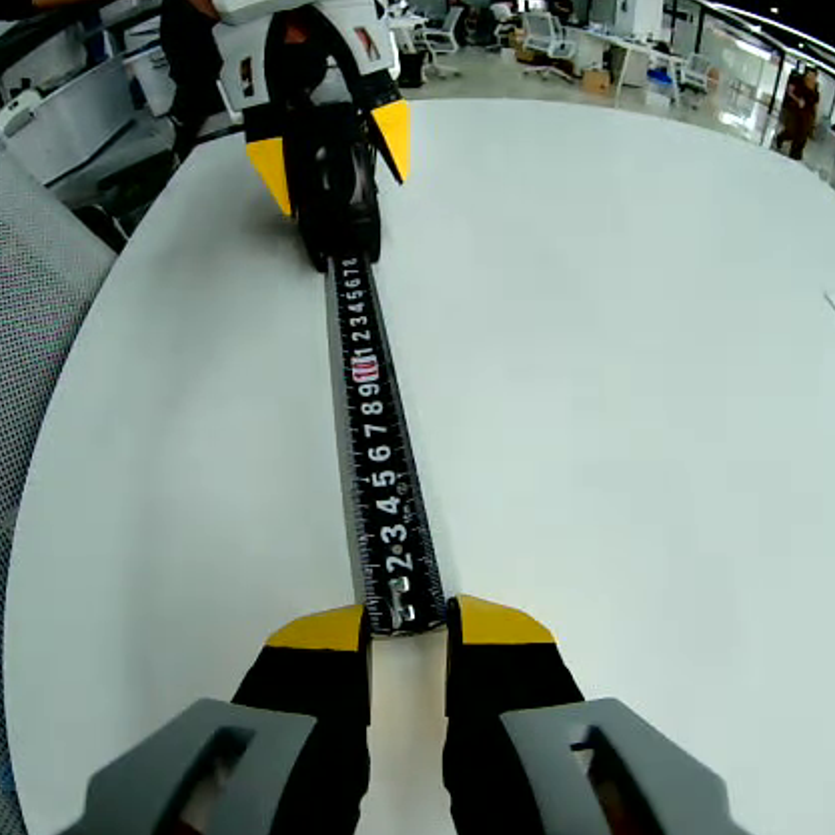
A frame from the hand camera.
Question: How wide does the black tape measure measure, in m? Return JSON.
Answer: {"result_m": 0.022}

